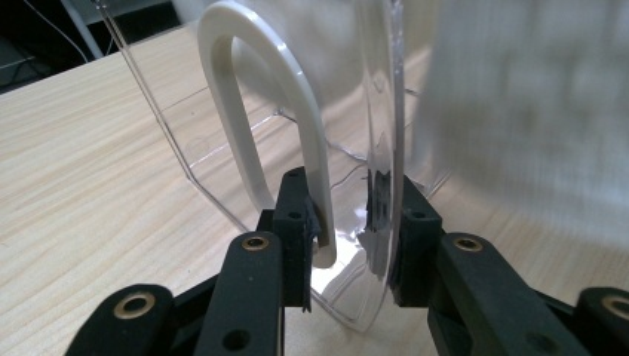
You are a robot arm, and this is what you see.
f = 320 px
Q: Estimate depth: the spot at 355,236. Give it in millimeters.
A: 154 mm.
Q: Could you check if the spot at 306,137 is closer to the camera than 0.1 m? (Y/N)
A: Y.
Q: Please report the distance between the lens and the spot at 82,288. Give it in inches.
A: 5.9 in.
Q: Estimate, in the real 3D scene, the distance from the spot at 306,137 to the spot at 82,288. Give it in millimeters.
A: 139 mm.
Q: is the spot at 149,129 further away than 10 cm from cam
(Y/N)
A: Y.
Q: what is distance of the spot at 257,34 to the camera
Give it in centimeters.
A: 7.9 cm.
